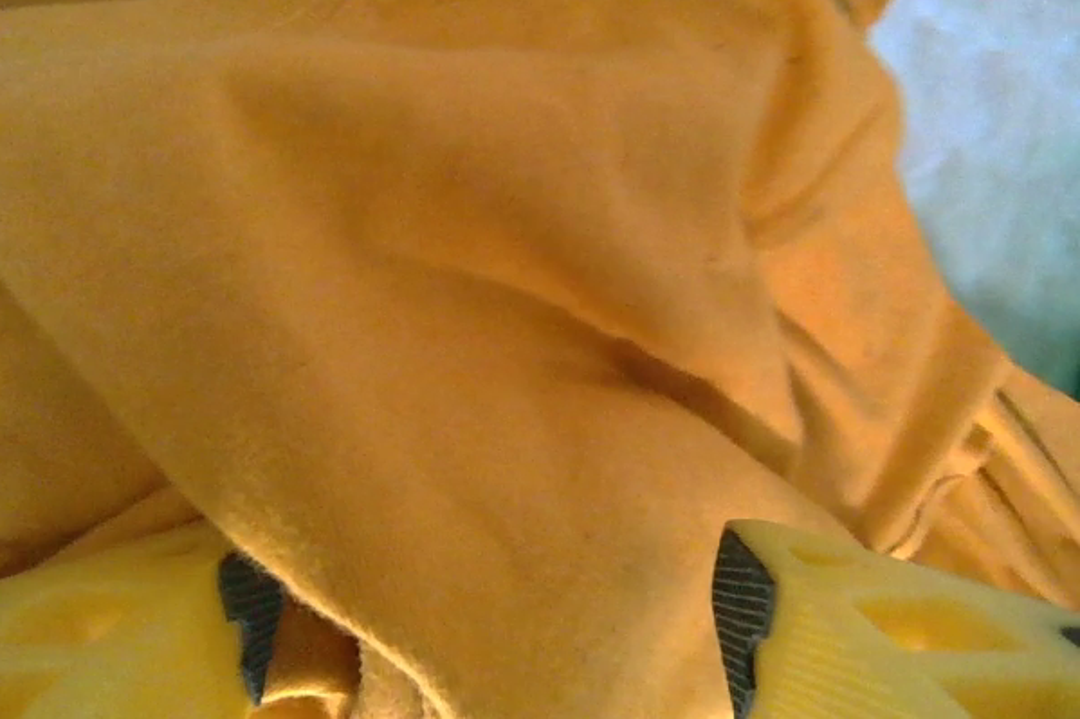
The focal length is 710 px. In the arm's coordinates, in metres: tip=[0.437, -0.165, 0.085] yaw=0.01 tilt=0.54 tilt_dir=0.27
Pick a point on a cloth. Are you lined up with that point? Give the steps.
Cloth: pixel (433, 227)
Spot straight below the gripper: (467, 517)
Gap right in the picture: about 0.005 m (measured in the arm's xy plane; from this camera angle, the point appears left of the landing spot)
Gap up in the picture: about 0.038 m
Picture right, in the arm's axes = (cos(yaw), sin(yaw)) = (cos(0.01), sin(0.01)) = (1.000, 0.010)
Picture up, in the arm's axes = (-sin(yaw), cos(yaw)) = (-0.010, 1.000)
Move = gap right * picture right + gap up * picture up = 0.005 * (1.000, 0.010) + 0.038 * (-0.010, 1.000) = (0.005, 0.038) m
New position = tip + move = (0.437, -0.165) + (0.005, 0.038) = (0.442, -0.127) m
Length of the move = sqrt(0.005^2 + 0.038^2) = 0.038 m
Lined up (within 0.02 m)? 0.038 >= 0.02, so no
